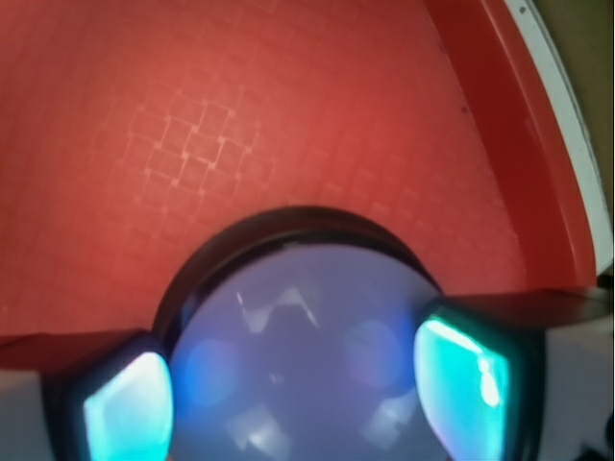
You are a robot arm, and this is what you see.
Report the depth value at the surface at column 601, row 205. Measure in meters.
approx. 0.126 m
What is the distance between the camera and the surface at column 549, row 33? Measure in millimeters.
approx. 118 mm
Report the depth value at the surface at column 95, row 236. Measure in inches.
approx. 3.5 in
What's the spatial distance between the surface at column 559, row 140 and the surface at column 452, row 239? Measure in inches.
approx. 1.8 in
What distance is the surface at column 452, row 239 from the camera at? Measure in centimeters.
approx. 10.7 cm
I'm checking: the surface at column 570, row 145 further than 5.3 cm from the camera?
yes
